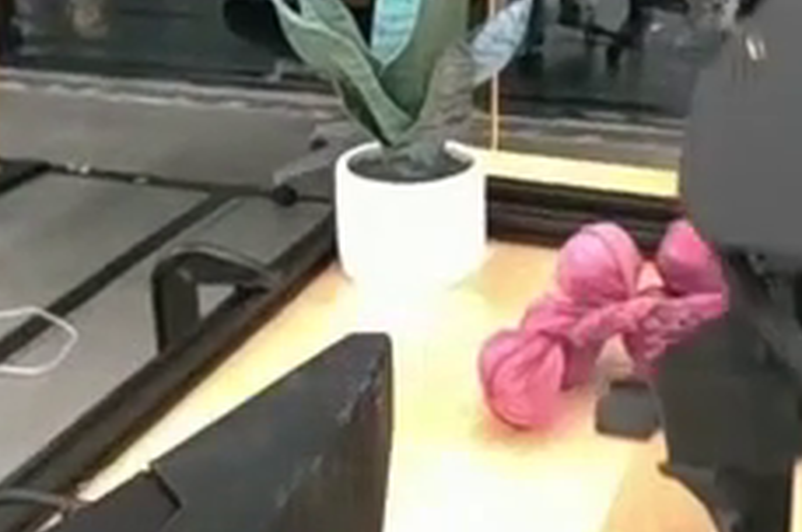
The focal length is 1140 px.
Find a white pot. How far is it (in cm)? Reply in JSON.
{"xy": [408, 222], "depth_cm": 79.9}
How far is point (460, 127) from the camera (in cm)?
81.9
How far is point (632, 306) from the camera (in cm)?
67.0
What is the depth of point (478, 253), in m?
0.85
